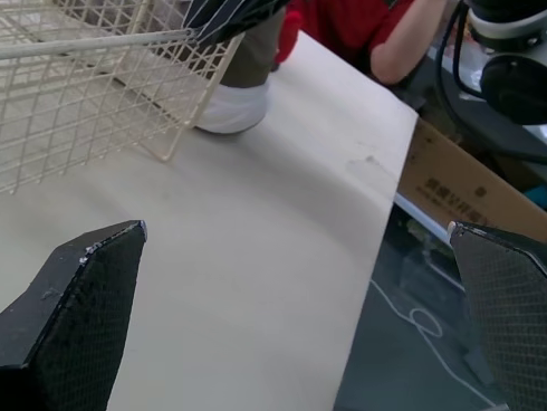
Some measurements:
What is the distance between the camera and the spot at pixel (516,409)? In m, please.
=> 0.078 meters
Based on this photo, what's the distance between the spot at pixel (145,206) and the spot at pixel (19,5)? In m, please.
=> 0.190 meters
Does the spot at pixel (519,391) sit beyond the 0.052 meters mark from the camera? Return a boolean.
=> True
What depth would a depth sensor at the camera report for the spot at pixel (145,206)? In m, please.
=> 0.260 meters
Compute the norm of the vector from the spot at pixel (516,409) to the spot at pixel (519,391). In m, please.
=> 0.003 meters
